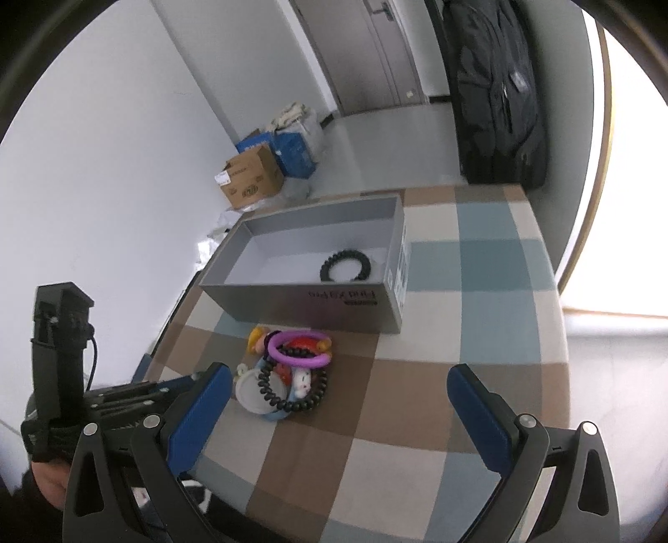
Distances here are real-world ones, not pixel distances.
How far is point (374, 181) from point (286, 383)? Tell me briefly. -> That's roughly 1.138 m.
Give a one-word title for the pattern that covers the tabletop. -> Checked
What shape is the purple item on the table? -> The purple item is shaped like a ring.
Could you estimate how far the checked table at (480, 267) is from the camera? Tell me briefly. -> The checked table at (480, 267) sits about 0.200 m away.
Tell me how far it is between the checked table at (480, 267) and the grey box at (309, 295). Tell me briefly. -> It's about 0.147 m.
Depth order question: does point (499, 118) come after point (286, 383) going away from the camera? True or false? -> True
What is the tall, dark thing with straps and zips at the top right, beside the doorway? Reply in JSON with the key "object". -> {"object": "backpack"}
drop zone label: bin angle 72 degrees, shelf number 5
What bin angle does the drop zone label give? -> The label gives a bin angle of 72 degrees.
